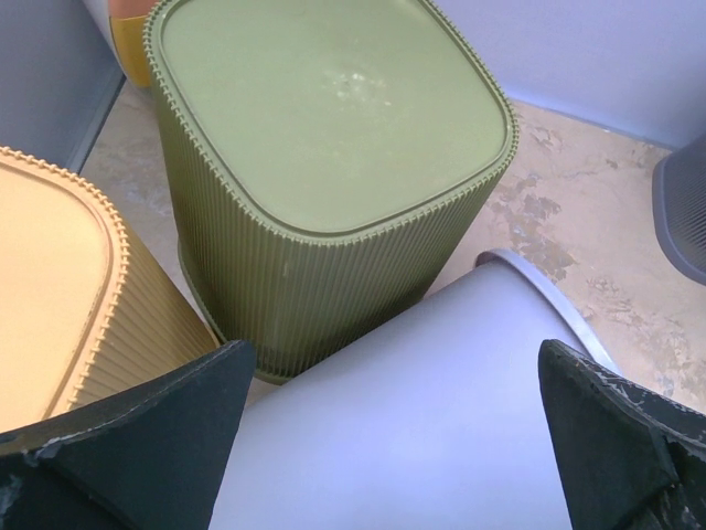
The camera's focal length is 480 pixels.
To center on the green ribbed plastic basket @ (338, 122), the arm must translate left.
The forward distance from the fingertips along the gripper's pointing direction to the green ribbed plastic basket is 17.1 cm.
